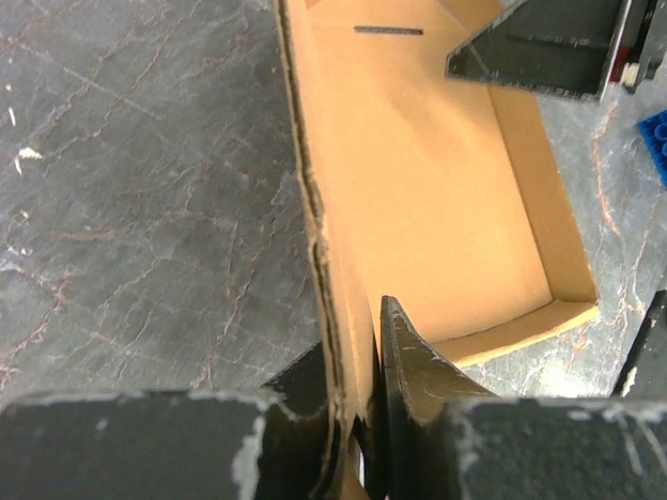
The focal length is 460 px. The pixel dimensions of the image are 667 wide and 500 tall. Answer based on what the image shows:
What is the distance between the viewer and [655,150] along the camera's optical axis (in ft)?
1.21

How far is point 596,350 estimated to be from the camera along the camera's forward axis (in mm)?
300

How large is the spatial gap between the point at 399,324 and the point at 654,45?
0.19m

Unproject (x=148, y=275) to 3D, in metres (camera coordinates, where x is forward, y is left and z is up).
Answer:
(0.213, 0.081, -0.011)

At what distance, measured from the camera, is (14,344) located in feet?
0.63

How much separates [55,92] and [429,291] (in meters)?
0.20

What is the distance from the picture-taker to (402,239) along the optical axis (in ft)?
0.81

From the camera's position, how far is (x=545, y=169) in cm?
27.2

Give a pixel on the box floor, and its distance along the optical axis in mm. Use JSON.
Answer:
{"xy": [420, 196], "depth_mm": 257}

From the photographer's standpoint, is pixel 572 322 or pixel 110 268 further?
pixel 572 322

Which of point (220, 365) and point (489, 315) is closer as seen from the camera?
point (220, 365)

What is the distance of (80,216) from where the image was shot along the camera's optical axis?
209 millimetres

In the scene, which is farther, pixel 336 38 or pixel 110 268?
pixel 336 38

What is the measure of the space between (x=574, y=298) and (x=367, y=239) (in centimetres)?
13.5

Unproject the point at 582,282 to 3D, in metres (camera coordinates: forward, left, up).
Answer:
(0.262, -0.149, -0.020)

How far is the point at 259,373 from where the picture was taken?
0.723ft

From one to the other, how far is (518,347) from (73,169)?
23.4 cm

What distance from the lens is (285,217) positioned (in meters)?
0.24
